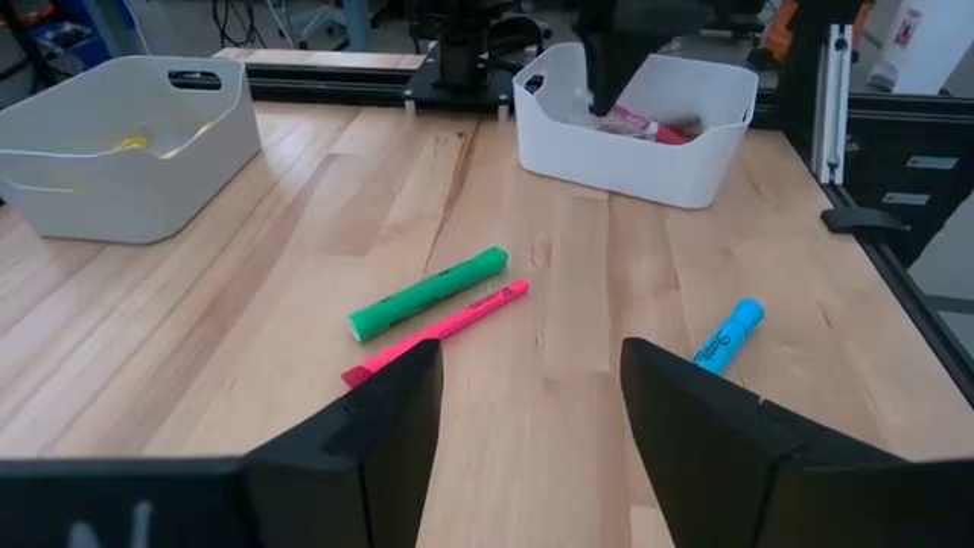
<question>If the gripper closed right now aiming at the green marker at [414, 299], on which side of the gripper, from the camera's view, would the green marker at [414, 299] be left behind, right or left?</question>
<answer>Left</answer>
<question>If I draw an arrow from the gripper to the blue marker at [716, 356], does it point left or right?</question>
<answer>Right</answer>
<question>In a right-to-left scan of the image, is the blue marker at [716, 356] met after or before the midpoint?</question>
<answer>Before</answer>
